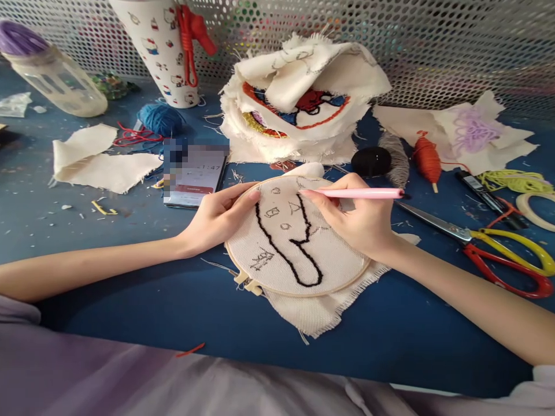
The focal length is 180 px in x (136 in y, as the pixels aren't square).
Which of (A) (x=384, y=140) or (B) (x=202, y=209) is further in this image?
(A) (x=384, y=140)

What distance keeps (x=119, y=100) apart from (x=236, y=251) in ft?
1.607

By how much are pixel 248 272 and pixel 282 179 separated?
0.514ft

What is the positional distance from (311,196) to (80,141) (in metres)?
0.422

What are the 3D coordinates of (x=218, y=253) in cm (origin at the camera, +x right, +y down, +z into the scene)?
(-7.9, 8.1, 23.6)

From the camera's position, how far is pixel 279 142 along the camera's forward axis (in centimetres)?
28.4

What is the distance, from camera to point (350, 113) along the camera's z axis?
0.305m

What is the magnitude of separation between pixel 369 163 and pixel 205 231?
0.876 ft

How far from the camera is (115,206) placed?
0.806ft

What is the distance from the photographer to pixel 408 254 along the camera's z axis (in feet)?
0.740

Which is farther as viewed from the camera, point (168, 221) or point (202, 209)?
point (168, 221)

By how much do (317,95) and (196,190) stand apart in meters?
0.279

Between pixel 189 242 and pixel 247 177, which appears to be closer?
pixel 189 242

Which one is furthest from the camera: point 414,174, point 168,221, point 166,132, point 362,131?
point 362,131

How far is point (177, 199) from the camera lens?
0.258 meters

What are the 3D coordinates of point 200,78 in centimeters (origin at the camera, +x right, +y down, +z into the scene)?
(-17.3, -38.1, 38.5)

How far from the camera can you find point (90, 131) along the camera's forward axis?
0.970ft

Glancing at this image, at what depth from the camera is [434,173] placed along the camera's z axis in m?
0.340

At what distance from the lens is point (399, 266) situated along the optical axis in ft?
0.753

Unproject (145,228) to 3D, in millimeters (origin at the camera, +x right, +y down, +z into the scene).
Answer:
(-189, 40, 238)

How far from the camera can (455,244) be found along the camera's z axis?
0.308 metres

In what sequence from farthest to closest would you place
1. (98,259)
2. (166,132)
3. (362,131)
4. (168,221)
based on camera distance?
(362,131) → (166,132) → (168,221) → (98,259)

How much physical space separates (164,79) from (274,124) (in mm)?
236
